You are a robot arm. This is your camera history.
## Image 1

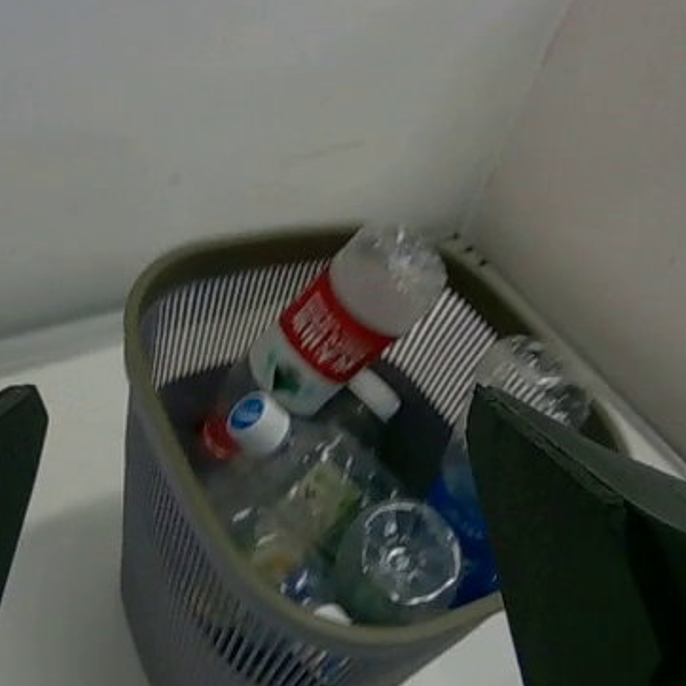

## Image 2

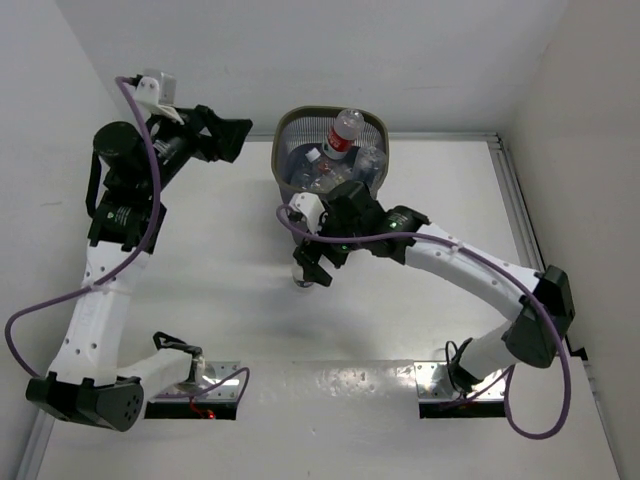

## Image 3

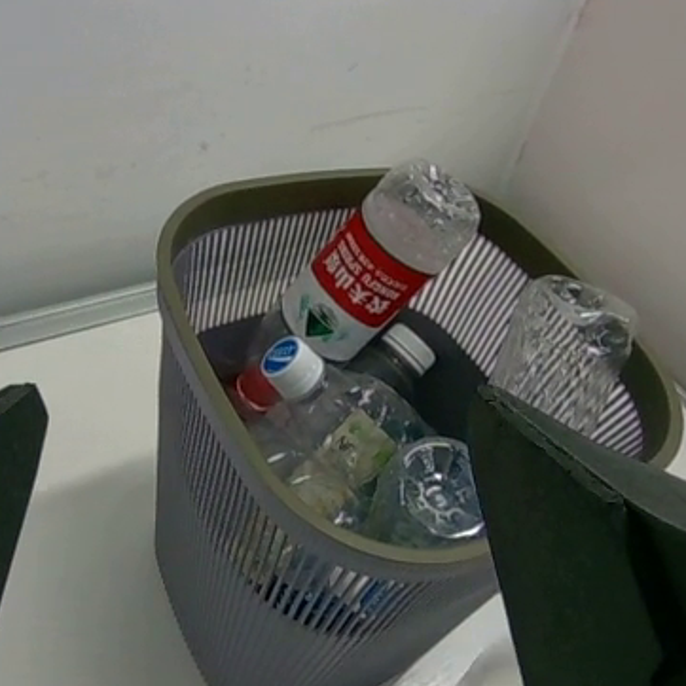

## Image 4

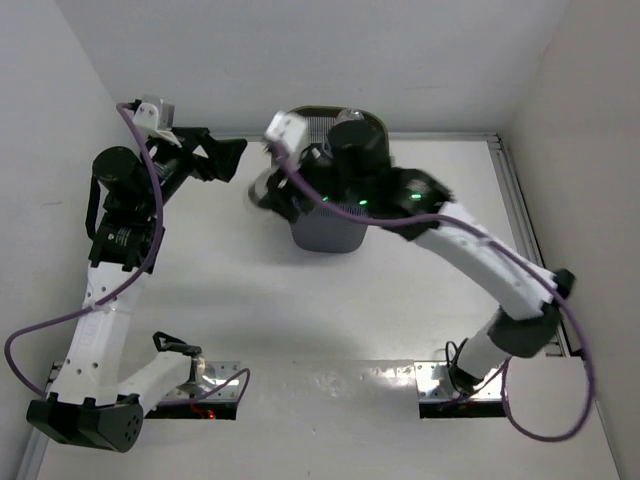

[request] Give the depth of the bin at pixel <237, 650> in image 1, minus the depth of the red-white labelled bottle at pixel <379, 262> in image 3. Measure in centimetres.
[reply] -6.0 cm
